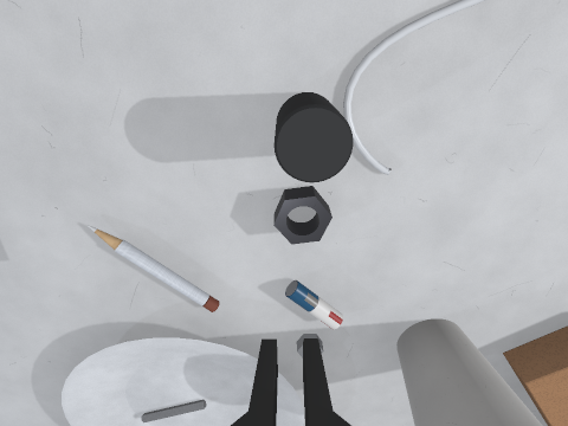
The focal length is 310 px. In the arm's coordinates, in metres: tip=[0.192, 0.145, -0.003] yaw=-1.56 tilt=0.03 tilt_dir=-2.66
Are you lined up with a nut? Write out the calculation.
Nut: pixel (307, 227)
Spot straight below the gripper: (287, 234)
Offset right in the picture ≈ 0.013 m
Offset up in the picture ≈ -0.001 m
Picture right, in the arm's axes = (cos(yaw), sin(yaw)) = (cos(-1.56), sin(-1.56)) = (0.011, -1.000)
Picture up, in the arm's axes = (-sin(yaw), cos(yaw)) = (1.000, 0.011)
Move = offset right * picture right + offset up * picture up = 0.013 * (0.011, -1.000) + (-0.001) * (1.000, 0.011) = (-0.001, -0.013) m
Target = tip + move = (0.192, 0.145) + (-0.001, -0.013) = (0.191, 0.132) m
Length of the move = sqrt((-0.001)^2 + (-0.013)^2) = 0.013 m
Lined up (within 0.02 m)? 0.013 < 0.02, so yes
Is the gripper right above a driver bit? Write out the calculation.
Driver bit: pixel (174, 411)
Spot straight below the gripper: (287, 234)
Offset right in the picture ≈ -0.111 m
Offset up in the picture ≈ -0.200 m
Picture right, in the arm's axes = (cos(yaw), sin(yaw)) = (cos(-1.56), sin(-1.56)) = (0.011, -1.000)
Picture up, in the arm's axes = (-sin(yaw), cos(yaw)) = (1.000, 0.011)
Move = offset right * picture right + offset up * picture up = -0.111 * (0.011, -1.000) + (-0.200) * (1.000, 0.011) = (-0.201, 0.109) m
Target = tip + move = (0.192, 0.145) + (-0.201, 0.109) = (-0.009, 0.254) m
Length of the move = sqrt((-0.201)^2 + 0.109^2) = 0.229 m
Lined up (within 0.02 m)? 0.229 >= 0.02, so no
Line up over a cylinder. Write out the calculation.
Cylinder: pixel (311, 139)
Spot straight below the gripper: (287, 234)
Offset right in the picture ≈ 0.011 m
Offset up in the picture ≈ 0.069 m
Picture right, in the arm's axes = (cos(yaw), sin(yaw)) = (cos(-1.56), sin(-1.56)) = (0.011, -1.000)
Picture up, in the arm's axes = (-sin(yaw), cos(yaw)) = (1.000, 0.011)
Move = offset right * picture right + offset up * picture up = 0.011 * (0.011, -1.000) + 0.069 * (1.000, 0.011) = (0.069, -0.010) m
Target = tip + move = (0.192, 0.145) + (0.069, -0.010) = (0.261, 0.135) m
Length of the move = sqrt(0.069^2 + (-0.010)^2) = 0.070 m
Lined up already (within 0.02 m)? 0.070 >= 0.02, so no
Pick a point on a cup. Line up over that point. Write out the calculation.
Cup: pixel (454, 380)
Spot straight below the gripper: (287, 234)
Offset right in the picture ≈ 0.109 m
Offset up in the picture ≈ -0.091 m
Picture right, in the arm's axes = (cos(yaw), sin(yaw)) = (cos(-1.56), sin(-1.56)) = (0.011, -1.000)
Picture up, in the arm's axes = (-sin(yaw), cos(yaw)) = (1.000, 0.011)
Move = offset right * picture right + offset up * picture up = 0.109 * (0.011, -1.000) + (-0.091) * (1.000, 0.011) = (-0.090, -0.110) m
Target = tip + move = (0.192, 0.145) + (-0.090, -0.110) = (0.102, 0.035) m
Length of the move = sqrt((-0.090)^2 + (-0.110)^2) = 0.142 m
Lined up already (within 0.02 m)? 0.142 >= 0.02, so no
